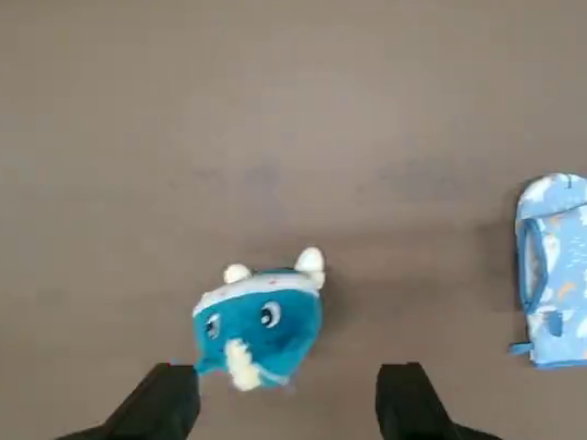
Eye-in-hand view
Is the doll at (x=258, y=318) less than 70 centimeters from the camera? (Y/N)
Y.
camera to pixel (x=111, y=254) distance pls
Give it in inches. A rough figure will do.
24 inches.
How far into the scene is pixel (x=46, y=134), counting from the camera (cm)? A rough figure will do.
59 centimeters.
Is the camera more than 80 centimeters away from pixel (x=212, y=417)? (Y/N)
N.
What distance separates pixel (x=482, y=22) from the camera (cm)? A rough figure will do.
52 centimeters.
